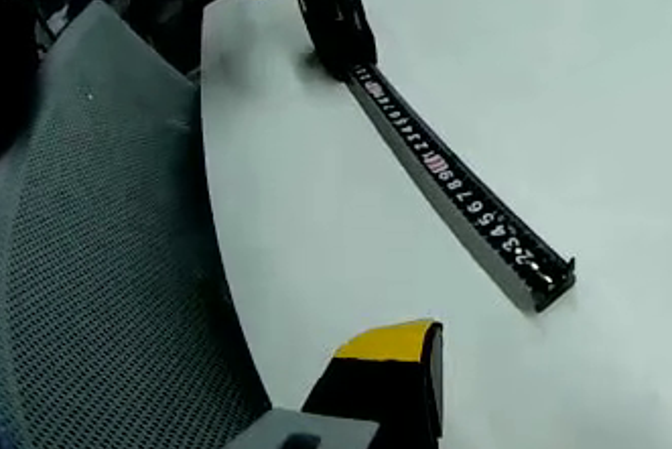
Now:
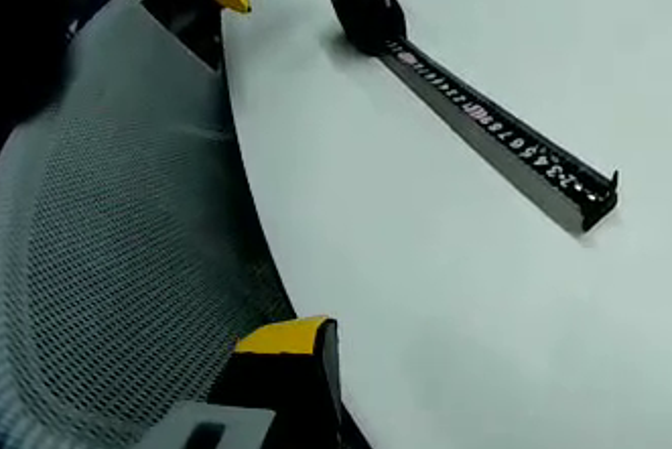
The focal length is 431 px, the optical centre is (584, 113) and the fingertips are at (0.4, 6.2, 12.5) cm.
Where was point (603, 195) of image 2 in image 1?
[558, 278]
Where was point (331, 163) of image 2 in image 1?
[291, 203]
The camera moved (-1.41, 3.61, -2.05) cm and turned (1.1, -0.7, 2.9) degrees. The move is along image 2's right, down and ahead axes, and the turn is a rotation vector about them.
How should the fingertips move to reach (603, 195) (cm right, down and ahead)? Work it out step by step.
In image 1: (558, 278)
Lens distortion: small
With the camera's turn undone = (558, 278) rotated by (-1.1, 0.7, -2.9) degrees = (572, 288)
Parallax in y = 288 - 195 = 93 px
Pixels from centre = 288 - 113 = 175 px
Depth = (focal length * move down - pixels from centre * move ahead) / parallax = (431 * 3.61 - 175 * (-2.05)) / 93 = (1555.91 - (-358.75)) / 93 = 1914.66 / 93 = 20.6 cm
Right of the camera = (x - centre x) * depth / focal length = (603 - 584) * 20.6 / 431 = 0.9 cm
Down from the camera = (y - centre y) * depth / focal length = (195 - 113) * 20.6 / 431 = 3.9 cm
Offset = (right, down, depth) - fingertips = (0.9, 3.9, 20.6) - (0.4, 6.2, 12.5) = (0.5, -2.3, 8.1) cm
Is that point where the fingertips would close? no
